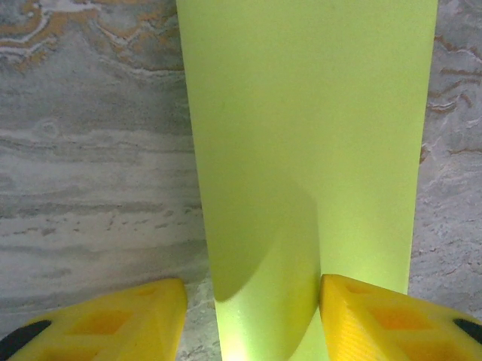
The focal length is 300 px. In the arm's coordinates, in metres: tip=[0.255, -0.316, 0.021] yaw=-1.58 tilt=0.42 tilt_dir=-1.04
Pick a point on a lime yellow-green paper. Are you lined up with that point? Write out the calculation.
Lime yellow-green paper: pixel (306, 89)
Going straight down, the gripper lands at: (248, 291)
Error right in the picture ≈ 0.018 m
Error up in the picture ≈ 0.062 m
Picture right, in the arm's axes = (cos(yaw), sin(yaw)) = (cos(-1.58), sin(-1.58)) = (-0.009, -1.000)
Picture up, in the arm's axes = (-sin(yaw), cos(yaw)) = (1.000, -0.009)
Move = error right × picture right + error up × picture up = 0.018 × (-0.009, -1.000) + 0.062 × (1.000, -0.009) = (0.062, -0.019) m
Goal = tip + move = (0.255, -0.316) + (0.062, -0.019) = (0.317, -0.335) m
Length of the move = √(0.062² + (-0.019)²) = 0.065 m
Lined up (within 0.02 m)? 0.065 ≥ 0.02, so no
